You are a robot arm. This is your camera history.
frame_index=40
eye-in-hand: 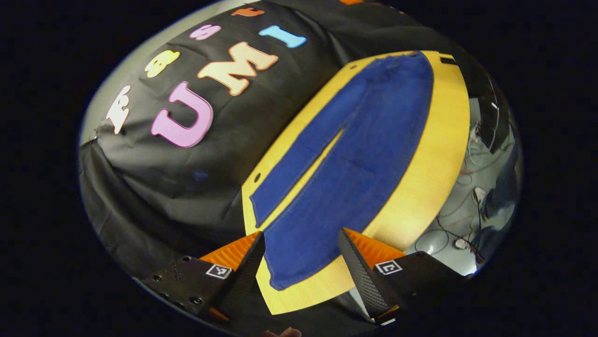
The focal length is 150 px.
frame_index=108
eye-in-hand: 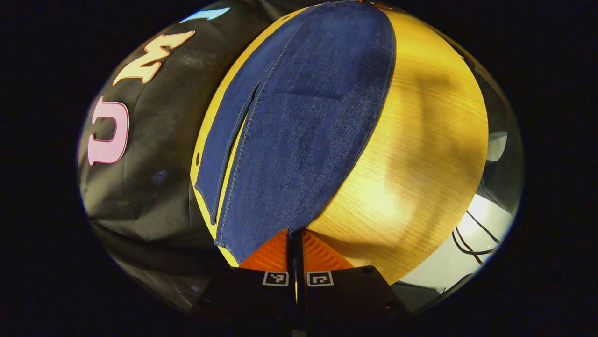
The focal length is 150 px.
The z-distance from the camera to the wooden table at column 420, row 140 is 3.0 inches.
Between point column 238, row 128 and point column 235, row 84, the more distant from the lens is point column 235, row 84.
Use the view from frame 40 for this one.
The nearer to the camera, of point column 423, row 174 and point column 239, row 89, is point column 423, row 174.
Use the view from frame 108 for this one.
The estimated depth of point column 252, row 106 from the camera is 8.4 inches.
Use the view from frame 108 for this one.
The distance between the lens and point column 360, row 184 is 4.2 inches.
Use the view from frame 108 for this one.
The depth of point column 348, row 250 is 4.1 inches.
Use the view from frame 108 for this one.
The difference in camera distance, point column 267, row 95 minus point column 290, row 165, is 1.6 inches.
